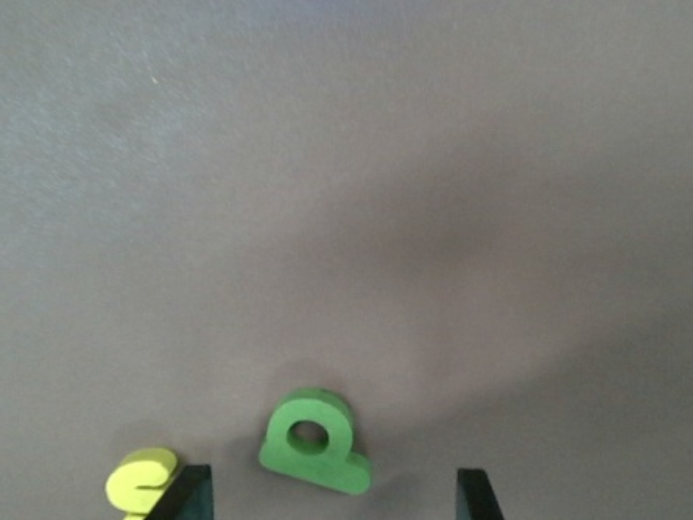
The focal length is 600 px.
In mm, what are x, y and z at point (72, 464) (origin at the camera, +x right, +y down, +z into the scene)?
(-80, 60, 178)

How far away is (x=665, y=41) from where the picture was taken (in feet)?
0.515

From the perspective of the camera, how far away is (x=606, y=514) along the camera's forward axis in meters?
0.178

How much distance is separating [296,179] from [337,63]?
1.28 inches

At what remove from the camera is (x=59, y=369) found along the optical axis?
0.571ft

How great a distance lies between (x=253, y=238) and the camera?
168mm

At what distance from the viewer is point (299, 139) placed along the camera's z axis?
6.43 inches

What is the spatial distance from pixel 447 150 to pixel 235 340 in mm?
79

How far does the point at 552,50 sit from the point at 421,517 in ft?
0.457

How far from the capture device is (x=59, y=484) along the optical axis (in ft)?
0.589

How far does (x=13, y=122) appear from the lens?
0.164m

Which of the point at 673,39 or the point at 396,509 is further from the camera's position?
the point at 396,509

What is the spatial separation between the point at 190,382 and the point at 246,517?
45 mm

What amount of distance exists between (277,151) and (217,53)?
2.9 cm

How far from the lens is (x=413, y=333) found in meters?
0.171

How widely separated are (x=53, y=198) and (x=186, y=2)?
6.3cm

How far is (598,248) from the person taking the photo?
16.6 cm

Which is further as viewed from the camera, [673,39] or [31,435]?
[31,435]

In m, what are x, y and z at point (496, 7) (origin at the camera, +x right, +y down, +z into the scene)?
(0.039, -0.066, 0.157)

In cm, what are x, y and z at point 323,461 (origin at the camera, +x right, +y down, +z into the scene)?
(-0.6, 5.6, 16.7)
